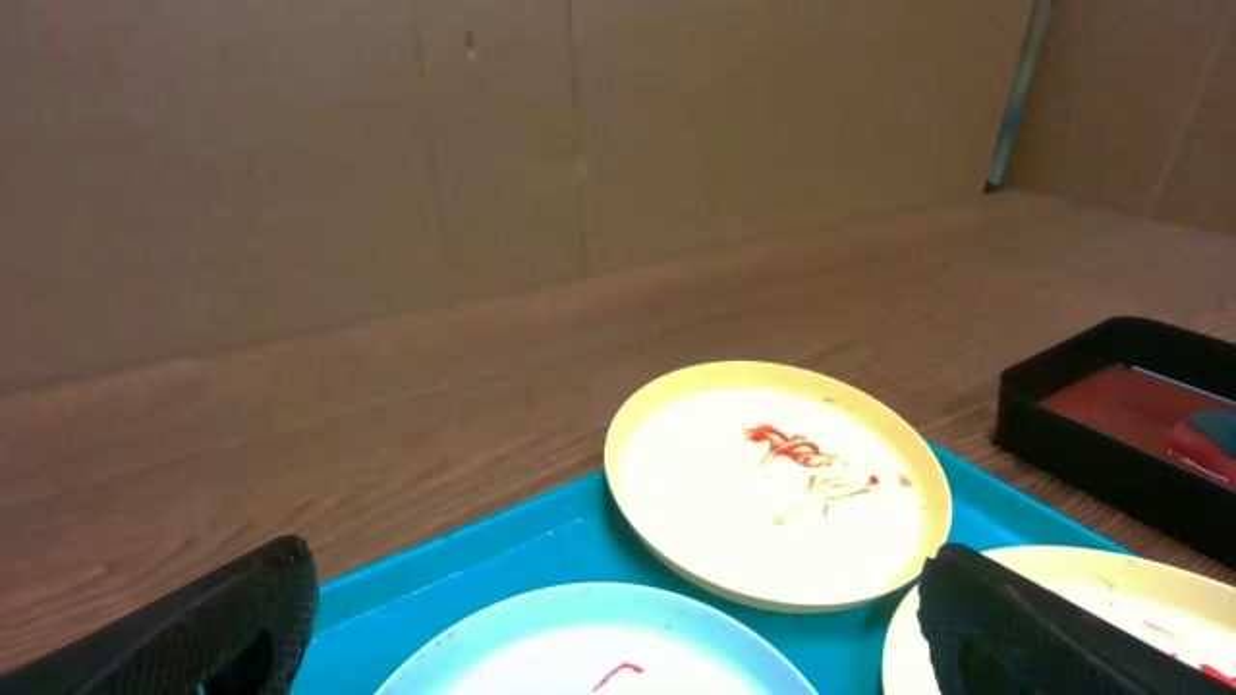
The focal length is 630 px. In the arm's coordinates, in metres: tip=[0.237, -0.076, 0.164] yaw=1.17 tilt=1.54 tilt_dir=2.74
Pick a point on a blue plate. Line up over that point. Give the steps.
Blue plate: at (599, 653)
Going straight down, the gripper lands: below the picture
Offset right in the picture ≈ -0.010 m
Offset up in the picture ≈ 0.109 m
Picture right, in the arm's axes = (cos(yaw), sin(yaw)) = (cos(1.17), sin(1.17)) = (0.390, 0.921)
Picture up, in the arm's axes = (-sin(yaw), cos(yaw)) = (-0.921, 0.390)
Move = offset right × picture right + offset up × picture up = -0.010 × (0.390, 0.921) + 0.109 × (-0.921, 0.390) = (-0.104, 0.033) m
Target = tip + move = (0.237, -0.076) + (-0.104, 0.033) = (0.133, -0.043) m
Distance to move = √((-0.104)² + 0.033²) = 0.109 m
Lined up already (within 0.02 m)? 0.109 ≥ 0.02, so no
